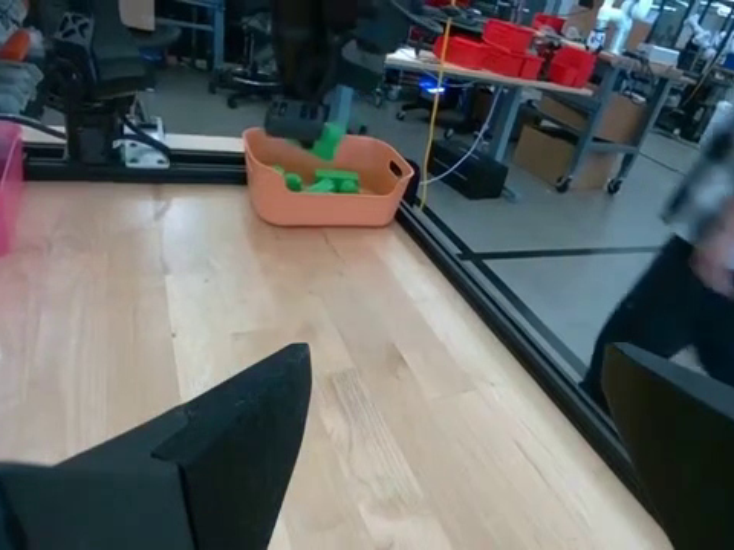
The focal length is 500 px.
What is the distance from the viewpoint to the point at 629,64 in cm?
294.5

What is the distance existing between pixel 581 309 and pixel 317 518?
2.106 m

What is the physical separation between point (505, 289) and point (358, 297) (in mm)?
1789

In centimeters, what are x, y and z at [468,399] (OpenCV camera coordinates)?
(8.7, 10.6, 41.2)

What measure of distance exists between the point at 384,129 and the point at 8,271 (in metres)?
3.435

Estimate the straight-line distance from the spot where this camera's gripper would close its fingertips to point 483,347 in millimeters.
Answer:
382

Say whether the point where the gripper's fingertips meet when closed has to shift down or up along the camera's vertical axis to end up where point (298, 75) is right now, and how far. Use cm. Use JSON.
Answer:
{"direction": "up", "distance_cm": 21.0}

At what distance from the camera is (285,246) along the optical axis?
569 mm

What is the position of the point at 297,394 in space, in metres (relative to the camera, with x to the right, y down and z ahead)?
(-0.013, 0.023, 0.097)

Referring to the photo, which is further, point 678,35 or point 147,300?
point 678,35

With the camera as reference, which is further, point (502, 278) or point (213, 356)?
point (502, 278)

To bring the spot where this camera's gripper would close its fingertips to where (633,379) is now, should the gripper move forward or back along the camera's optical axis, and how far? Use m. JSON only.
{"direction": "back", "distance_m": 0.019}

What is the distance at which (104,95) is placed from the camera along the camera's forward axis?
22.05 inches

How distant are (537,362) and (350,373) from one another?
0.175 m

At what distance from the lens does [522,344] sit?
46.7 cm

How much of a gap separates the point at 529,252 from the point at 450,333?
2.207 m

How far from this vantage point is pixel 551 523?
0.323m

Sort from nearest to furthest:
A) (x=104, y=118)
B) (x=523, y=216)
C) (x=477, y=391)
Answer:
(x=477, y=391) < (x=104, y=118) < (x=523, y=216)

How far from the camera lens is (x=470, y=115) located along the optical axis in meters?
3.756

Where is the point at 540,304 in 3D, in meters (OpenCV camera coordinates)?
(0.773, 0.133, 2.136)

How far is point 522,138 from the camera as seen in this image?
359.8 centimetres

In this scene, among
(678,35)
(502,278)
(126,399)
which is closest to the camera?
(126,399)

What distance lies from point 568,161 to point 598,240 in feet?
2.480

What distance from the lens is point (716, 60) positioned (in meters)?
4.180

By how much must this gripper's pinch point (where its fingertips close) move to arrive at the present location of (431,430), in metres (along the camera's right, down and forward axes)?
(0.031, 0.101, 0.269)

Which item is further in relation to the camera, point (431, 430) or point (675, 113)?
point (675, 113)

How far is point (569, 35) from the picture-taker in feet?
10.217
